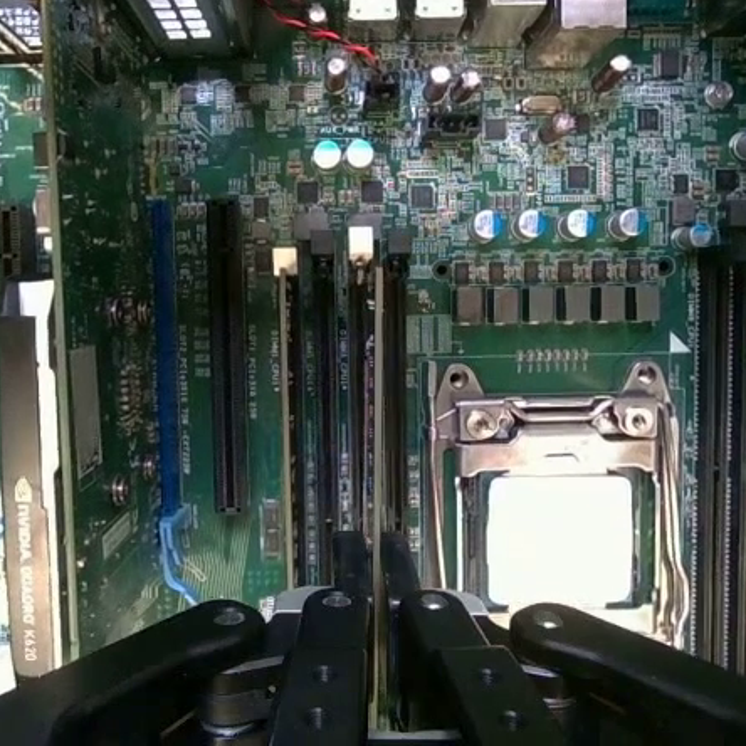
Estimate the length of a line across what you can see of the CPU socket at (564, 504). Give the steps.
Actual size ≈ 6.6 cm
Opposite edges: (456, 505), (680, 503)
Size in pixels = sqrt((680 - 456)^2 + (505 - 503)^2) = 224 px
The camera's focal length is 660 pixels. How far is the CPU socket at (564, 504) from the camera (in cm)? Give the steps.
Depth = focal length * actual size / size in pixels = 660 * 6.6 / 224 = 19.4 cm
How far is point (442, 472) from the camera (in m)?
0.20
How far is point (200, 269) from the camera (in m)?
0.20
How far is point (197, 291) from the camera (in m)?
0.20
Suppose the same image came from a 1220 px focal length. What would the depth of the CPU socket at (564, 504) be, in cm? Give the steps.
Depth = focal length * actual size / size in pixels = 1220 * 6.6 / 224 = 35.9 cm
